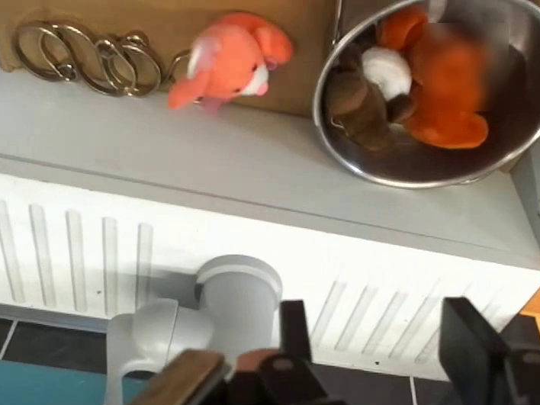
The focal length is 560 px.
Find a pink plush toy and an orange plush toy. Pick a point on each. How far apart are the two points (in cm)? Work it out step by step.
Pink plush toy: pixel (241, 46), depth: about 28.3 cm
Orange plush toy: pixel (445, 56), depth: about 26.9 cm
Difference across the image: about 10.0 cm
Depth difference = 28.3 - 26.9 = 1.4 cm
Straight-line distance = sqrt(difference across the image^2 + depth difference^2) = sqrt(10.0^2 + 1.4^2) = 10.1 cm
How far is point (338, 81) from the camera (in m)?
0.276
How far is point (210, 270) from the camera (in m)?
0.298
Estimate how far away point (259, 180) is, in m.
0.297
